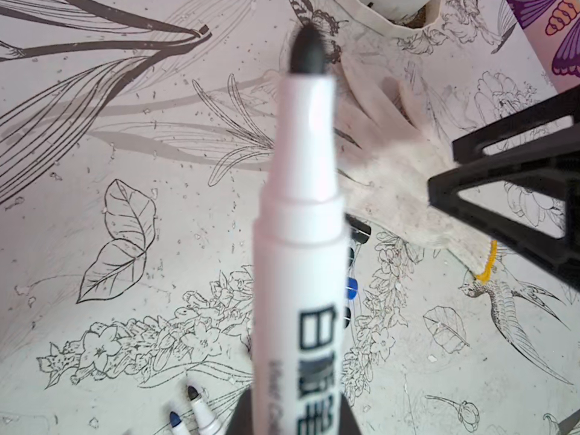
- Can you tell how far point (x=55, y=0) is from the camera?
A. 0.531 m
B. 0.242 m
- B. 0.242 m
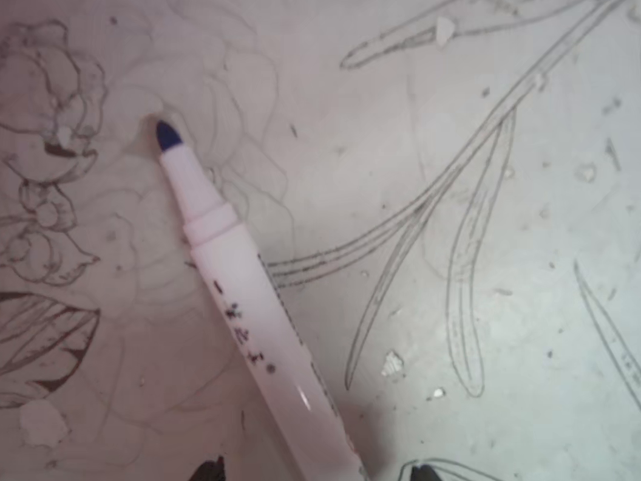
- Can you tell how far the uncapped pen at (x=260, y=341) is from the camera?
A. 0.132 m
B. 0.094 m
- B. 0.094 m
